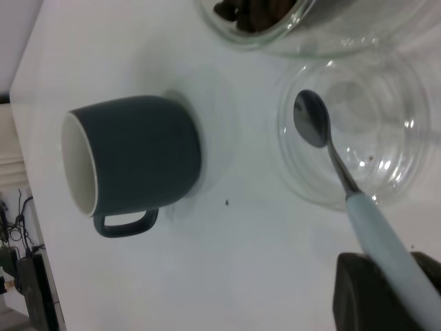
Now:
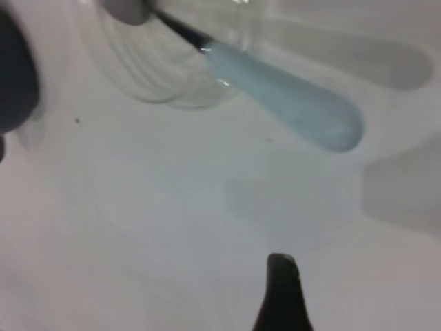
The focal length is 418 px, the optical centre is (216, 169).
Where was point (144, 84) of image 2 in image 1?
[299, 183]
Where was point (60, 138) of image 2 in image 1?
[207, 215]
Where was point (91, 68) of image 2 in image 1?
[252, 164]
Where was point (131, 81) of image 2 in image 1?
[287, 179]
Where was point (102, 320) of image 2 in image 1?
out of view
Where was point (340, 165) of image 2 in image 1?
out of view
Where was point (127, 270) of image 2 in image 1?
out of view
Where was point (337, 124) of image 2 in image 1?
out of view
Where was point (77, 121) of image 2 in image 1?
[226, 203]
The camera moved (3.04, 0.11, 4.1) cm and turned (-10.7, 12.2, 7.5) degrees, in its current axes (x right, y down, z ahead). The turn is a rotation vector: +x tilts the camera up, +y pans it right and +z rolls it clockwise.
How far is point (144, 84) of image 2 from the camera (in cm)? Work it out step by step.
Same point in image 1: (299, 183)
Lens distortion: small
Corrected for the turn = (299, 183) rotated by (10.7, -12.2, -7.5) degrees = (205, 100)
Parallax in x = 205 - 144 = 61 px
Pixels from centre = 205 - 216 = -11 px
Depth = (focal length * move right - pixels from centre * move ahead) / parallax = (418 * 3.04 - (-11) * 4.1) / 61 = (1270.72 - (-45.1)) / 61 = 1315.82 / 61 = 21.6 cm
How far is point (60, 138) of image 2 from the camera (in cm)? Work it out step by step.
Same point in image 1: (207, 215)
Lens distortion: small
Corrected for the turn = (207, 215) rotated by (10.7, -12.2, -7.5) degrees = (117, 144)
Parallax in x = 117 - 60 = 57 px
Pixels from centre = 117 - 216 = -99 px
Depth = (focal length * move right - pixels from centre * move ahead) / parallax = (418 * 3.04 - (-99) * 4.1) / 57 = (1270.72 - (-405.9)) / 57 = 1676.62 / 57 = 29.4 cm
